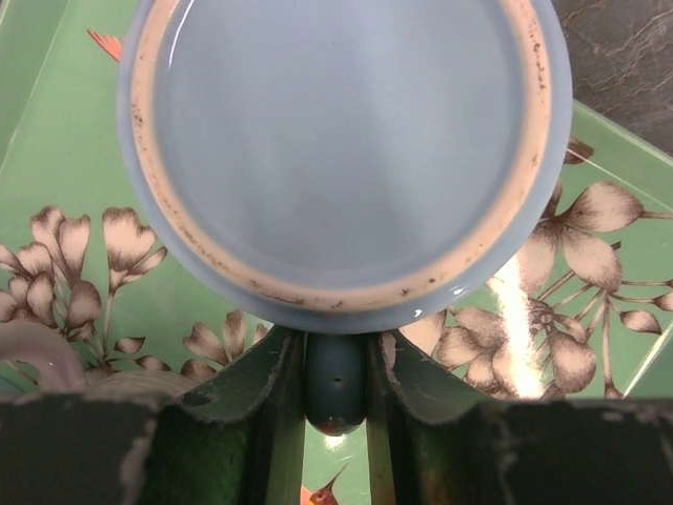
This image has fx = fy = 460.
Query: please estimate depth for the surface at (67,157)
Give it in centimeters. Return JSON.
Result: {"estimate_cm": 19.7}
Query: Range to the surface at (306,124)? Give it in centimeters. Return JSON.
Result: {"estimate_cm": 10.4}
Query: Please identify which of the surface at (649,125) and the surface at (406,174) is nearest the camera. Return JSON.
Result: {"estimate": "surface at (406,174)"}
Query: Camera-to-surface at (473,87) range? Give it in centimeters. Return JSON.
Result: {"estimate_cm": 10.0}
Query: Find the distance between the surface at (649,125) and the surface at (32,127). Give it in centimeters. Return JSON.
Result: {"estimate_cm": 25.6}
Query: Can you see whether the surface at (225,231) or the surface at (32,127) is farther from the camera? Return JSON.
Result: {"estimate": "surface at (32,127)"}
